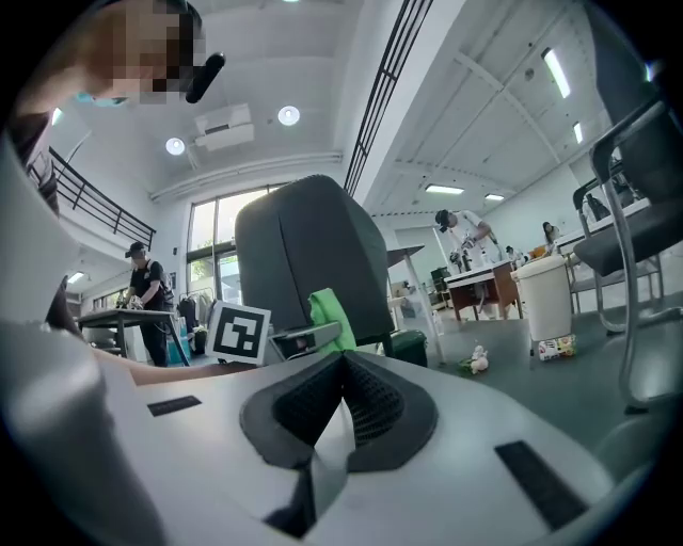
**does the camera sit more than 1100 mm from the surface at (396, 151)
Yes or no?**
yes

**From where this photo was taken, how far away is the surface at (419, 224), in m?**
I'd say 4.660 m.

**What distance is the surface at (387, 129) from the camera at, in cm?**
The depth is 179.4 cm.

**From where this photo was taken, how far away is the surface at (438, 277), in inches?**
158.6 in or so.

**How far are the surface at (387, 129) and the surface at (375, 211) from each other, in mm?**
roughly 2338 mm

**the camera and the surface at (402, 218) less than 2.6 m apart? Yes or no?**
no

